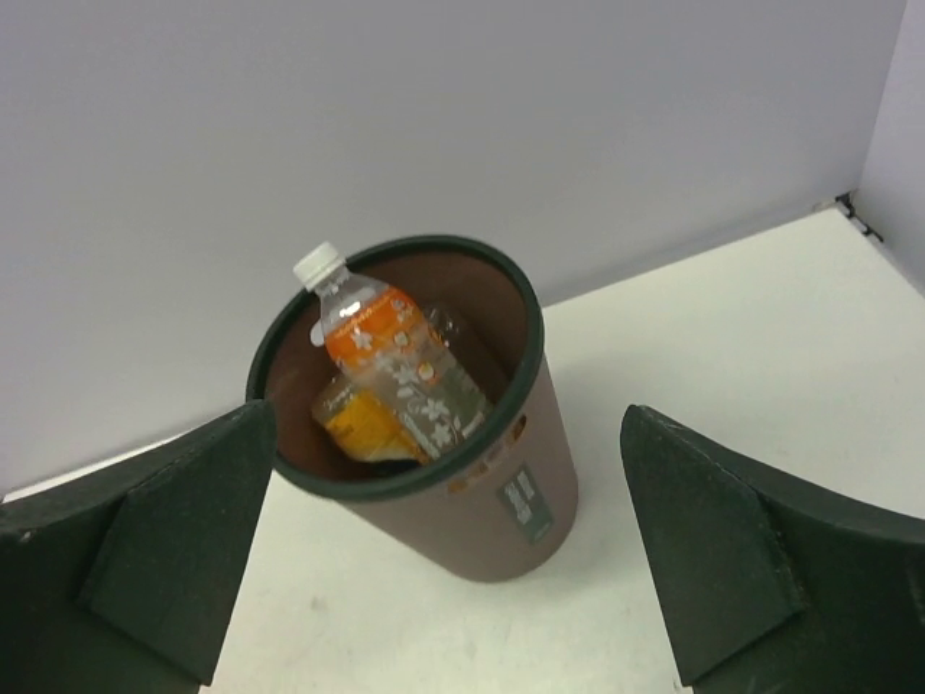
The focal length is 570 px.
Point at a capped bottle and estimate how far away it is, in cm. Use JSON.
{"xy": [398, 369], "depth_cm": 35.0}
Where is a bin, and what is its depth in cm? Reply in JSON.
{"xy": [477, 506], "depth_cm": 34.4}
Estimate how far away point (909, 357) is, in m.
0.484
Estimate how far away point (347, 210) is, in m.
0.531
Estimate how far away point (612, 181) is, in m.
0.556
